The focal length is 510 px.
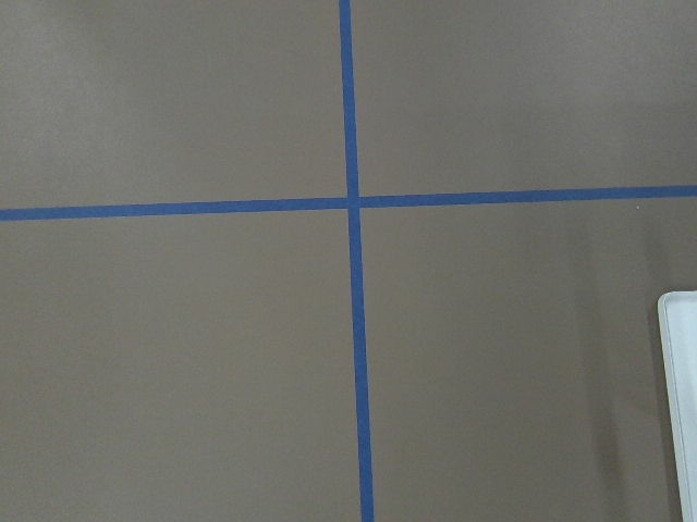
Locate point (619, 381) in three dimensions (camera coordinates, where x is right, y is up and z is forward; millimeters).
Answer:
(219, -95, 411)

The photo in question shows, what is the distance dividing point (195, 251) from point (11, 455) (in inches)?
8.32

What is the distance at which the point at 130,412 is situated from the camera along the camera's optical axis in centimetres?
39.9

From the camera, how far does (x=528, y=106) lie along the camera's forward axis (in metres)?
0.445

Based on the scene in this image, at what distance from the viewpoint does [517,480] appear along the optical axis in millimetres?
397

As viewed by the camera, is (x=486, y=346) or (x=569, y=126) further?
(x=569, y=126)

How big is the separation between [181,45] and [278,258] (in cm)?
21.1

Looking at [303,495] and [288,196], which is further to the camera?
[288,196]

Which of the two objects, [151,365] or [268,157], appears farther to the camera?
[268,157]

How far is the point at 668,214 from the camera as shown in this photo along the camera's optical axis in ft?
1.421

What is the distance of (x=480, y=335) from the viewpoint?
414 millimetres

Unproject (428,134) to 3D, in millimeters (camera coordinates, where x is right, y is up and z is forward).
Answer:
(69, 113, 439)

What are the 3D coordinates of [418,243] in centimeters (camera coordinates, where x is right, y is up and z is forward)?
(5.8, 1.8, 42.5)

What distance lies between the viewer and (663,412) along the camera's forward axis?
407 mm

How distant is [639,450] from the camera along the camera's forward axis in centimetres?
40.2

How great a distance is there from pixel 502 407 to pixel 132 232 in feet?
1.098

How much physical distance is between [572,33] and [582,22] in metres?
0.015

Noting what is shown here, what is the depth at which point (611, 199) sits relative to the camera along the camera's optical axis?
0.434 metres

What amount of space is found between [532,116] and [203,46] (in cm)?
29.6

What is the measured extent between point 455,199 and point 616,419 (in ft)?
0.722

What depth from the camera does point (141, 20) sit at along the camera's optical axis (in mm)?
450
